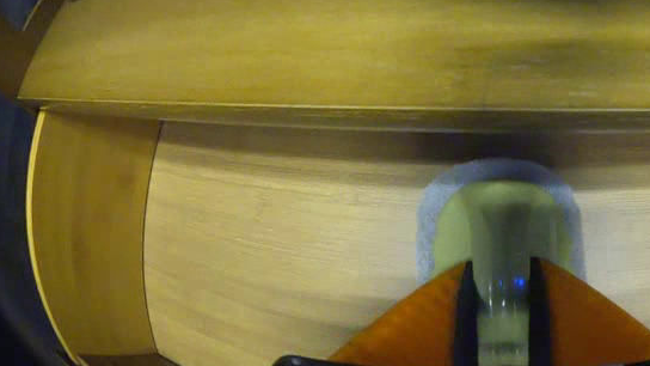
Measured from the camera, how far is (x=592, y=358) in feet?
0.231

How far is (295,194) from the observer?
0.645 feet

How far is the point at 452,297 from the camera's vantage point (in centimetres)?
12.0

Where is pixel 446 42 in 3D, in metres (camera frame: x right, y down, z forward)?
(0.027, -0.037, 0.082)

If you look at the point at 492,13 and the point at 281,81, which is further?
the point at 281,81

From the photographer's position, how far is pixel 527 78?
0.236 feet

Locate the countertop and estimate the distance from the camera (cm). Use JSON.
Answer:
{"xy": [492, 14], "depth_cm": 7.8}

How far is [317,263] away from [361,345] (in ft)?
0.285

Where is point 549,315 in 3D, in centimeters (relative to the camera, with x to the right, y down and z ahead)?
(5.9, 4.7, 9.5)

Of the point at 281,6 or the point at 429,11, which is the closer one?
the point at 429,11

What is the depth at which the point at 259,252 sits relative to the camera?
0.201m

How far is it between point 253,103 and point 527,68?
0.226 feet

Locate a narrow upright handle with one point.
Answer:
(502, 236)

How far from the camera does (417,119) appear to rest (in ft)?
0.274

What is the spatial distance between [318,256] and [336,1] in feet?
0.425

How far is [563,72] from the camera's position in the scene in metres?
0.068

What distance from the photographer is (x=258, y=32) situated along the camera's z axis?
107 millimetres

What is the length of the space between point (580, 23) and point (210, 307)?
0.229m

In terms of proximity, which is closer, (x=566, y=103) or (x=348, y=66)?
(x=566, y=103)
